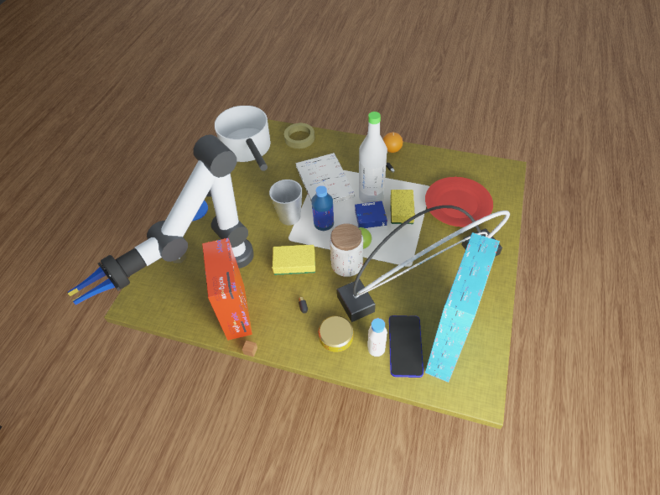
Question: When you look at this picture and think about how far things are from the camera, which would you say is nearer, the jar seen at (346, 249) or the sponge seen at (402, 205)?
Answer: jar

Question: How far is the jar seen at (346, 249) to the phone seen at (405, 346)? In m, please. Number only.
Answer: 0.28

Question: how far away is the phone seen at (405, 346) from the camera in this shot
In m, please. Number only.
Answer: 1.20

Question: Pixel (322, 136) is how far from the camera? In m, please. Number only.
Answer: 1.68

